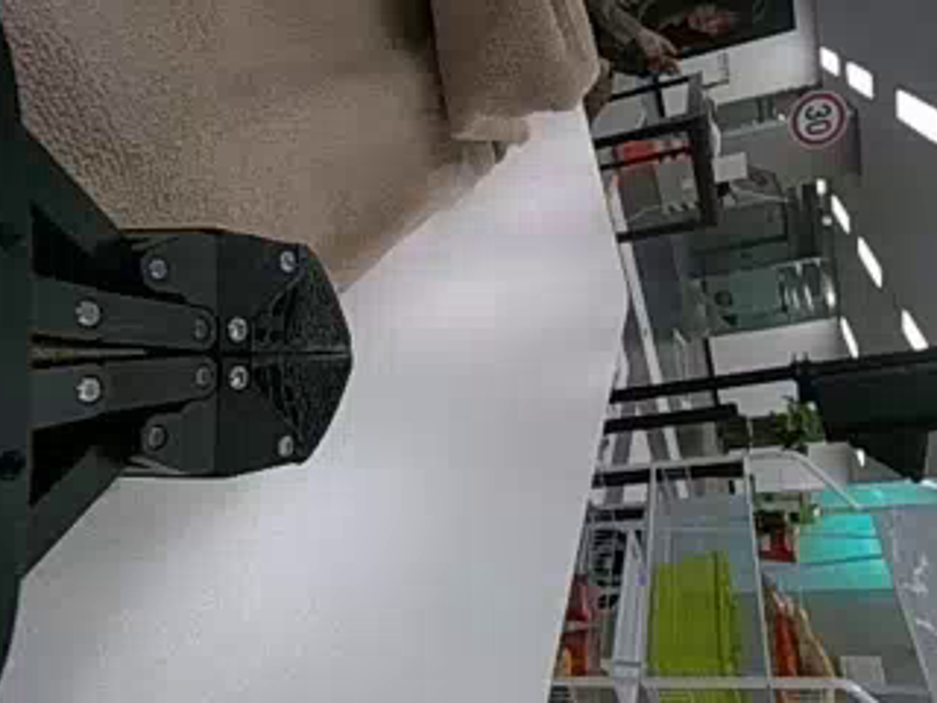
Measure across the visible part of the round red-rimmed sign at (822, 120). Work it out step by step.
Actual span ≈ 45.4 cm
Edges: (792, 120), (847, 120)
Span in pixels = 847 − 792 = 55 px
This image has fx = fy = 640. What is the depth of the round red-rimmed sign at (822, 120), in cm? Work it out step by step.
Distance from the camera = focal length × actual span ÷ span in pixels = 640 × 45.4 ÷ 55 = 528.3 cm
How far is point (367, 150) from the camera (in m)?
0.306
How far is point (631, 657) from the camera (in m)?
1.923
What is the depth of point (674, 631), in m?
1.513
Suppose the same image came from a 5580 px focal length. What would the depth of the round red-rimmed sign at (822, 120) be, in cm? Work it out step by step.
Distance from the camera = focal length × actual span ÷ span in pixels = 5580 × 45.4 ÷ 55 = 4606.0 cm
